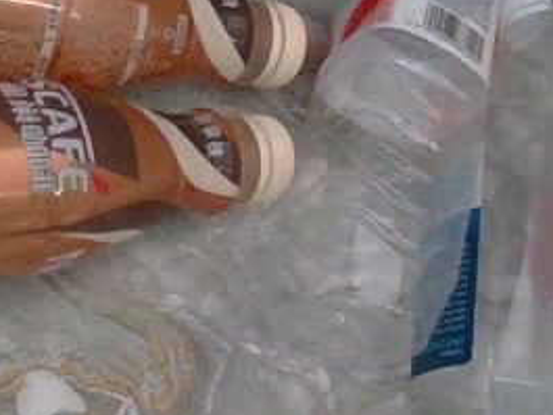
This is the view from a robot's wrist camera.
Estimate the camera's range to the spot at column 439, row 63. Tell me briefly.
Roughly 31.1 centimetres.
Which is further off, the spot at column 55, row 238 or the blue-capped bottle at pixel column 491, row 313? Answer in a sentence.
The blue-capped bottle at pixel column 491, row 313 is more distant.
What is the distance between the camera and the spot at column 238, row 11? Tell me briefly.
Roughly 29.9 centimetres from the viewpoint.
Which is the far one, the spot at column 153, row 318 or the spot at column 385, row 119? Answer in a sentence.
That would be the spot at column 385, row 119.
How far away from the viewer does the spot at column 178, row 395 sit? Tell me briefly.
Depth: 27.8 centimetres.
